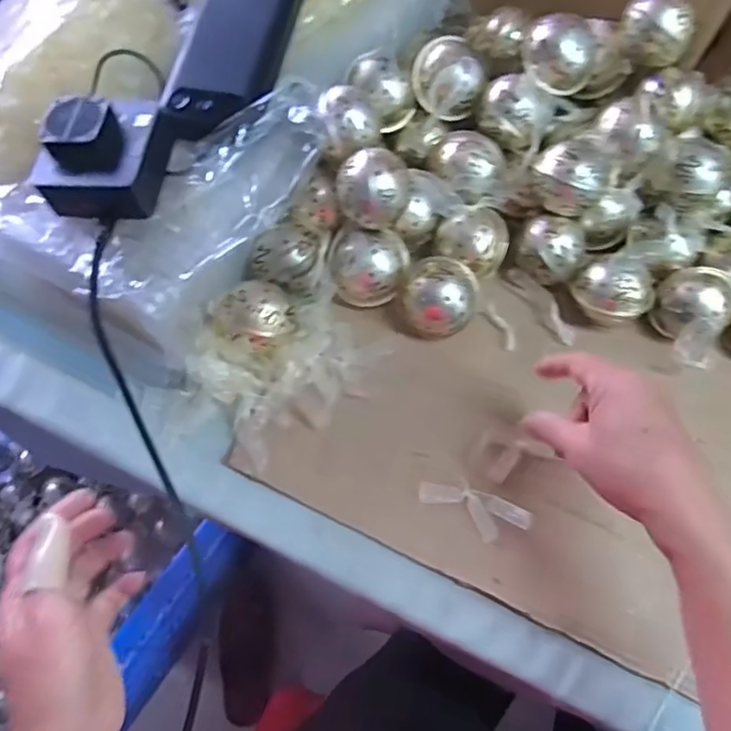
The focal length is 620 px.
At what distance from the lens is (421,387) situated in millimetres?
469

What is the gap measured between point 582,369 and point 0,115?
43.8 cm

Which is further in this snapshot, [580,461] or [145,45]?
[145,45]

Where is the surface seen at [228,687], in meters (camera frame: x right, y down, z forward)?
(-0.235, 0.551, 1.048)

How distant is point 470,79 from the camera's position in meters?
0.489

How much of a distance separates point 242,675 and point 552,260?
0.916 m

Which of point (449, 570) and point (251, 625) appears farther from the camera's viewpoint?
point (251, 625)

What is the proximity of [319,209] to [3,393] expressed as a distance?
274 mm

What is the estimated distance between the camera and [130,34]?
1.562ft

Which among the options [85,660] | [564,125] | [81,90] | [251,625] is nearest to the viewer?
[85,660]

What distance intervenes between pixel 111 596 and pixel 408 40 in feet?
1.710

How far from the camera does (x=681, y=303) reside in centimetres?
47.4

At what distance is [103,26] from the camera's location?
467 mm

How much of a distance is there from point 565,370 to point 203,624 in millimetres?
897

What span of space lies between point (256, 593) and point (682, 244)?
0.890 meters

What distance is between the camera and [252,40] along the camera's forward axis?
0.476 meters

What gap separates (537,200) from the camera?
0.503 meters

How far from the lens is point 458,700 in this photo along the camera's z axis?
0.549 meters

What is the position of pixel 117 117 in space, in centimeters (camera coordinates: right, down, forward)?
(-16.4, -16.4, 41.4)

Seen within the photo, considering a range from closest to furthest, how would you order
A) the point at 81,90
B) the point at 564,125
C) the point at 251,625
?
the point at 81,90 < the point at 564,125 < the point at 251,625

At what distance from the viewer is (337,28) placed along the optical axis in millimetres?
537

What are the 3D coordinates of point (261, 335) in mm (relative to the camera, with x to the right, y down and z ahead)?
(-75, -21, 444)

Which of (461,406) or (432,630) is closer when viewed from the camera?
(432,630)
